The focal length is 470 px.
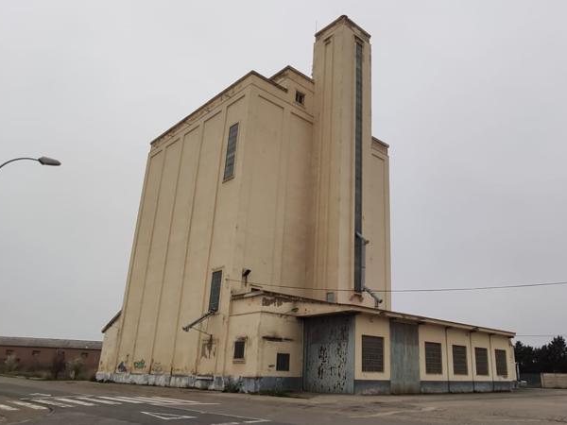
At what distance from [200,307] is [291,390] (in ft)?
26.7

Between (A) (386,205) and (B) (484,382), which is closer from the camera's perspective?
(B) (484,382)

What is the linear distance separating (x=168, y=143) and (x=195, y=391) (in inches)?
906

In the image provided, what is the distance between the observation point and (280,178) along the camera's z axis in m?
31.6

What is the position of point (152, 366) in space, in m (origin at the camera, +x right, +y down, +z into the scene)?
(-8.88, 10.47, 31.53)

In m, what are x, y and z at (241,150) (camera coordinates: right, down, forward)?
(-2.71, -3.99, 29.95)

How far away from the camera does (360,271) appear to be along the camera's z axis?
30.3m

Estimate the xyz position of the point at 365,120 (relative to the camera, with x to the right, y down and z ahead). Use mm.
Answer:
(6003, -6774, 34255)

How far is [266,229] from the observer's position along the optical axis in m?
29.5

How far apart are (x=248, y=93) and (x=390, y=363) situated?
19.0 metres

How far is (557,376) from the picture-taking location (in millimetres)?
43221

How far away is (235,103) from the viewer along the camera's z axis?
1276 inches

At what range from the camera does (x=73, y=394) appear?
20.0 m

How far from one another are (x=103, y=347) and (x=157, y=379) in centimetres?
1215

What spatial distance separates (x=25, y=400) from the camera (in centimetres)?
1682

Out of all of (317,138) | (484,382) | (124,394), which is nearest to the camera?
(124,394)

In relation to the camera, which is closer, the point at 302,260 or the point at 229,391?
the point at 229,391

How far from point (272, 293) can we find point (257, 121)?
12.3 metres

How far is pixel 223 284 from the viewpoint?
2707 centimetres

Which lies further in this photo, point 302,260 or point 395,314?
point 302,260

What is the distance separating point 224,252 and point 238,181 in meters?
4.54

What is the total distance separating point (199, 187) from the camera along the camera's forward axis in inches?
1324

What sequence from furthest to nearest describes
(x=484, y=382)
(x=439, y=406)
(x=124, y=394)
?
(x=484, y=382) → (x=124, y=394) → (x=439, y=406)
